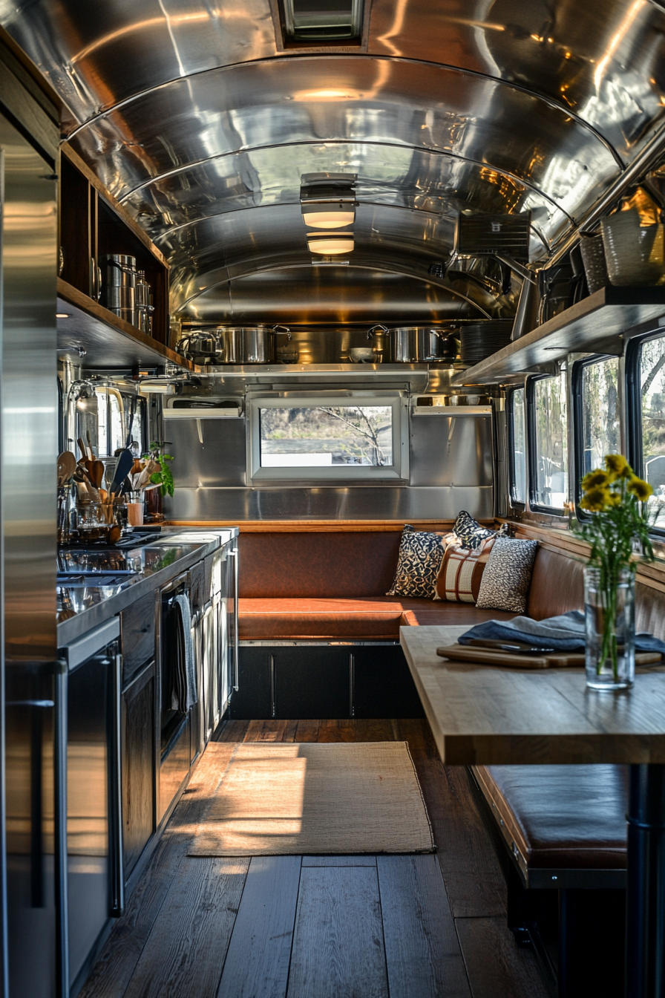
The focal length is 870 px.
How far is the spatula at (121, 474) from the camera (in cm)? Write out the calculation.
Edge pixels: (128, 448), (115, 495)
True size parallel to the image plane ≈ 21.8 cm
Size in pixels = sqrt((128 - 115)^2 + (495 - 448)^2) = 49 px
Depth = focal length * true size / size in pixels = 870 * 21.8 / 49 = 387.1 cm
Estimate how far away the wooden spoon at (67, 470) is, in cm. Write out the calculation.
Edge pixels: (65, 450), (65, 484)
True size parallel to the image plane ≈ 12.8 cm
Size in pixels = 484 - 450 = 34 px
Depth = focal length * true size / size in pixels = 870 * 12.8 / 34 = 327.5 cm
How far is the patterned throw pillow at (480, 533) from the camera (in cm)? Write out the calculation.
Edge pixels: (456, 518), (510, 535)
True size parallel to the image plane ≈ 35.4 cm
Size in pixels = sqrt((510 - 456)^2 + (535 - 518)^2) = 57 px
Depth = focal length * true size / size in pixels = 870 * 35.4 / 57 = 540.3 cm
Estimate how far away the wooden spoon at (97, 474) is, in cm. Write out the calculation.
Edge pixels: (95, 459), (99, 488)
True size parallel to the image plane ≈ 12.7 cm
Size in pixels = sqrt((99 - 95)^2 + (488 - 459)^2) = 29 px
Depth = focal length * true size / size in pixels = 870 * 12.7 / 29 = 381.0 cm
